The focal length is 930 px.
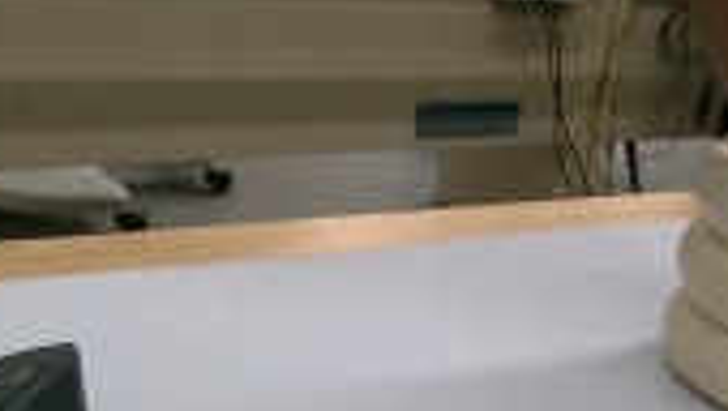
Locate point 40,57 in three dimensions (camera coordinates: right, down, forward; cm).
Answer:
(-46.4, -20.8, 141.9)

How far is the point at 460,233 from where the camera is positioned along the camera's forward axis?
1.872 ft

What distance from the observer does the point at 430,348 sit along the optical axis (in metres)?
0.389

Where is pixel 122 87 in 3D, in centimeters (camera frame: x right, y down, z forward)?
(-36.4, -17.3, 147.7)

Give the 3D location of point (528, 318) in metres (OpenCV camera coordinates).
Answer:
(0.076, 0.053, 0.421)

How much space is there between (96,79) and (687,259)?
4.046 ft

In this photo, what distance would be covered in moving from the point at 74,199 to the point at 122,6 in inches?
25.46

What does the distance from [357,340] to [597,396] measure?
0.337 ft

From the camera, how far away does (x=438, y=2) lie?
1602 millimetres

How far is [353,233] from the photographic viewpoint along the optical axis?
1.839 feet

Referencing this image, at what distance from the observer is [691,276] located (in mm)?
360

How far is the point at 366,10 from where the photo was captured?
1563 mm

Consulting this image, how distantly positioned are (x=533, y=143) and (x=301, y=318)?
1.448 m

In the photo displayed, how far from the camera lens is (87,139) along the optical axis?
1491 millimetres

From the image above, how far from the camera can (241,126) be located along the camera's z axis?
1571 mm

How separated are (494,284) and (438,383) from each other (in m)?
0.104

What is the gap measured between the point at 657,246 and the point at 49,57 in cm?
112.0

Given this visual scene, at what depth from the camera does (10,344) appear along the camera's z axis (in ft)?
1.212
